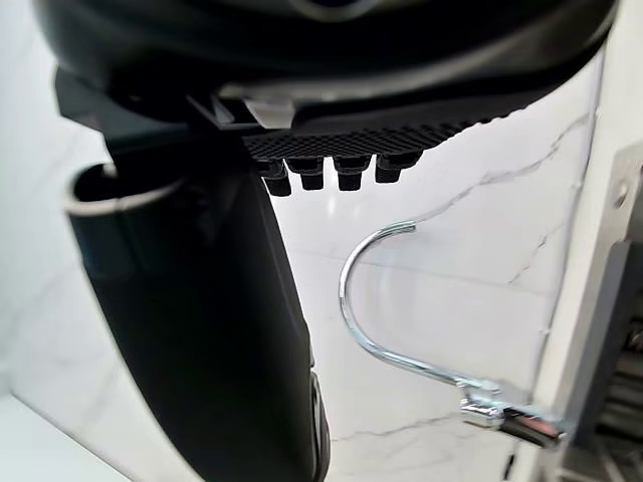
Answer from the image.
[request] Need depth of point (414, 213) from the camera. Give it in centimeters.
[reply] Roughly 48.9 cm
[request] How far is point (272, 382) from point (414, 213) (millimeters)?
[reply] Roughly 462 mm
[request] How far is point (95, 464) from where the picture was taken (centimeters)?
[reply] Roughly 76.6 cm
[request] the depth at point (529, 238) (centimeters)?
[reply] Roughly 43.0 cm
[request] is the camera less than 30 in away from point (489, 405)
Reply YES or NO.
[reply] YES
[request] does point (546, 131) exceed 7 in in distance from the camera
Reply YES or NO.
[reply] YES
